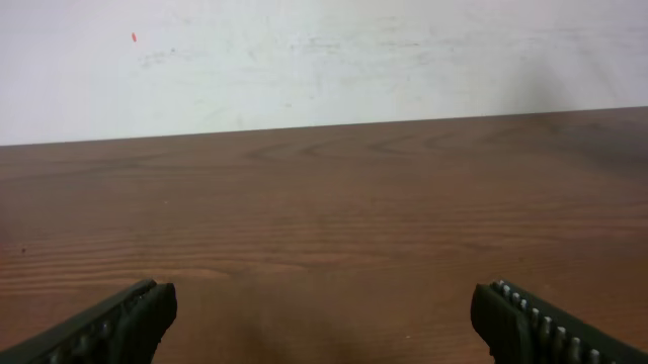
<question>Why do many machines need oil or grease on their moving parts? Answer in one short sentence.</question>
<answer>It reduces friction so the parts move smoothly and wear out more slowly.</answer>
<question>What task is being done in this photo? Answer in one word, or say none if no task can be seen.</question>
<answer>None</answer>
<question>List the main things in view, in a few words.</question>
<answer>Brown wood-grain surface, white wall-like surface, two black gripper fingers</answer>
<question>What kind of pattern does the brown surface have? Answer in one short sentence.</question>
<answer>It has a wood grain pattern with darker streaks running across it.</answer>
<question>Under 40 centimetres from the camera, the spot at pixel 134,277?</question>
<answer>yes</answer>
